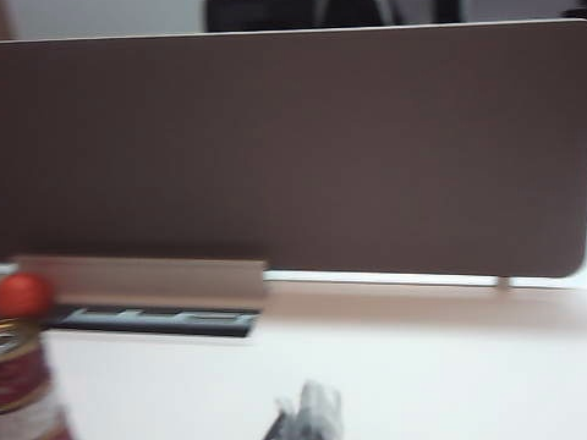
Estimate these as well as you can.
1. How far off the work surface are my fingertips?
Approx. 12.7 inches.
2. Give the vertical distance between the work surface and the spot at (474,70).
Approx. 11.7 inches.
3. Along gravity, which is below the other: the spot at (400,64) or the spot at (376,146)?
The spot at (376,146).
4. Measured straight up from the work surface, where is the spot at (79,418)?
Approx. 0.0 inches.
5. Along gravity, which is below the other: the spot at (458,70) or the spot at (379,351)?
The spot at (379,351).
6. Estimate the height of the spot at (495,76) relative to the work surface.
Approx. 11.4 inches.
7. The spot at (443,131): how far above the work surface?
Approx. 8.9 inches.
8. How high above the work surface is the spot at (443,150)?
Approx. 7.9 inches.
